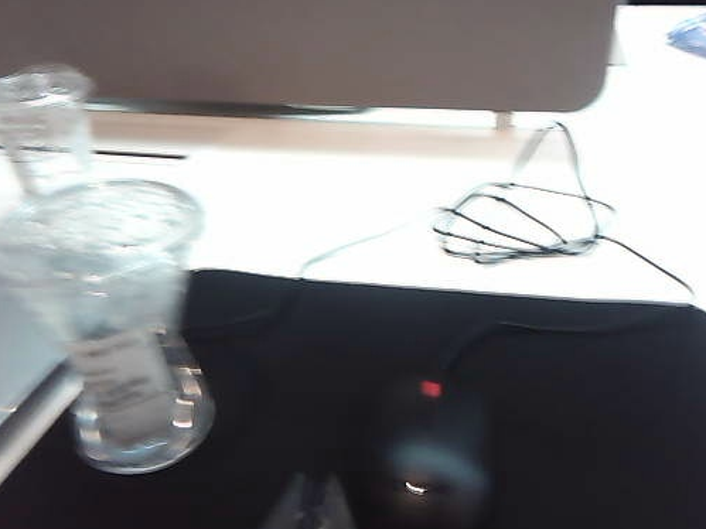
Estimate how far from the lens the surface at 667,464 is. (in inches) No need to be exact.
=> ~12 in
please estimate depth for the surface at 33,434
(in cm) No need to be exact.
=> ~35 cm
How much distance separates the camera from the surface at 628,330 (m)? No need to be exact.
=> ~0.39 m
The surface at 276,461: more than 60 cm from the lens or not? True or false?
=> false
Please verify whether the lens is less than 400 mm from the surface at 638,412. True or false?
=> true
